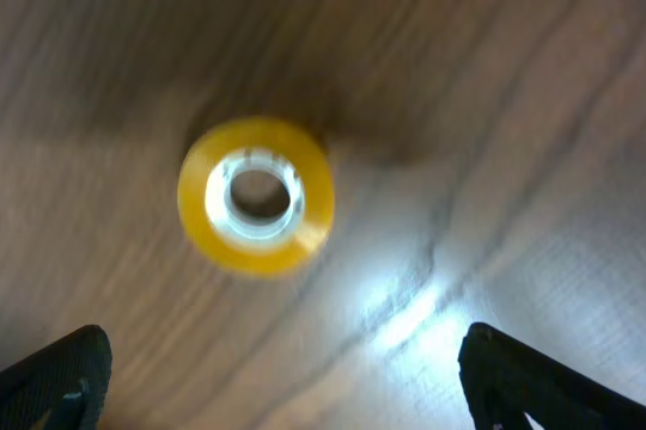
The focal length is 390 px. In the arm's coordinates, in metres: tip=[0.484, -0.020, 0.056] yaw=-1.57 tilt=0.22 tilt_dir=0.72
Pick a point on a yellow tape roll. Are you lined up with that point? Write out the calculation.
Yellow tape roll: at (257, 246)
Where the gripper would land: (304, 256)
Gap right in the image ≈ -0.016 m
Gap up in the image ≈ 0.010 m
Image right, in the arm's axes = (cos(yaw), sin(yaw)) = (cos(-1.57), sin(-1.57)) = (0.001, -1.000)
Image up, in the arm's axes = (-sin(yaw), cos(yaw)) = (1.000, 0.001)
Move = gap right * image right + gap up * image up = -0.016 * (0.001, -1.000) + 0.010 * (1.000, 0.001) = (0.010, 0.016) m
Goal = tip + move = (0.484, -0.020) + (0.010, 0.016) = (0.494, -0.004) m
Length of the move = sqrt(0.010^2 + 0.016^2) = 0.019 m
Lined up (within 0.02 m)? 0.019 < 0.02, so yes
